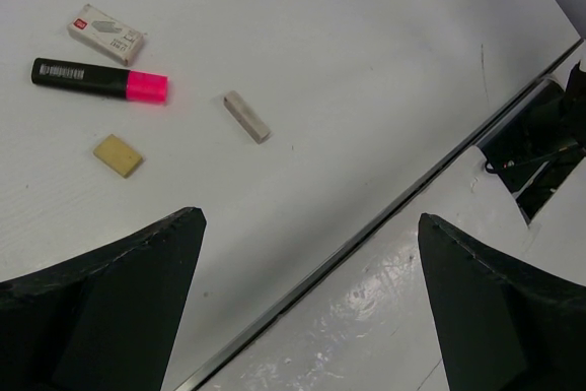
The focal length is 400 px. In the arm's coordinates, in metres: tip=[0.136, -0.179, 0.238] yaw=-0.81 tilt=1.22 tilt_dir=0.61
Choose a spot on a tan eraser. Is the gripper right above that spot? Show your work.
Tan eraser: pixel (114, 152)
Where the gripper would land: (219, 264)
Offset right in the image ≈ -0.096 m
Offset up in the image ≈ 0.086 m
Image right, in the arm's axes = (cos(yaw), sin(yaw)) = (cos(-0.81), sin(-0.81)) = (0.689, -0.724)
Image up, in the arm's axes = (-sin(yaw), cos(yaw)) = (0.724, 0.689)
Move = offset right · image right + offset up · image up = -0.096 · (0.689, -0.724) + 0.086 · (0.724, 0.689) = (-0.004, 0.129) m
Target = tip + move = (0.136, -0.179) + (-0.004, 0.129) = (0.132, -0.050) m
Length of the move = √((-0.004)² + 0.129²) = 0.129 m
Lined up (within 0.02 m)? 0.129 ≥ 0.02, so no
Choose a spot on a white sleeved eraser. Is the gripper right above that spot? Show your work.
White sleeved eraser: pixel (112, 38)
Where the gripper would land: (219, 264)
Offset right in the image ≈ -0.114 m
Offset up in the image ≈ 0.190 m
Image right, in the arm's axes = (cos(yaw), sin(yaw)) = (cos(-0.81), sin(-0.81)) = (0.689, -0.724)
Image up, in the arm's axes = (-sin(yaw), cos(yaw)) = (0.724, 0.689)
Move = offset right · image right + offset up · image up = -0.114 · (0.689, -0.724) + 0.190 · (0.724, 0.689) = (0.059, 0.213) m
Target = tip + move = (0.136, -0.179) + (0.059, 0.213) = (0.195, 0.034) m
Length of the move = √(0.059² + 0.213²) = 0.221 m
Lined up (within 0.02 m)? 0.221 ≥ 0.02, so no
